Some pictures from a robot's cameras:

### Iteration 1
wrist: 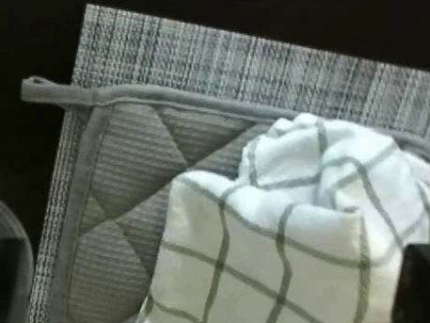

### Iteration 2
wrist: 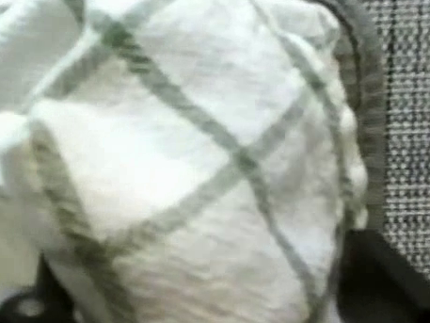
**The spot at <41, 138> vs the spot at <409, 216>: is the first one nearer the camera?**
Yep

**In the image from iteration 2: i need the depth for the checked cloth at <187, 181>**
13.7 cm

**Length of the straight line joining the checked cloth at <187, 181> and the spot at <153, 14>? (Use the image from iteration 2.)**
3.5 cm

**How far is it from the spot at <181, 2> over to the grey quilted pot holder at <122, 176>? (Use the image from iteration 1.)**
9.9 cm

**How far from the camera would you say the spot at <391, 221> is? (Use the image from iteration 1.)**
33.3 cm

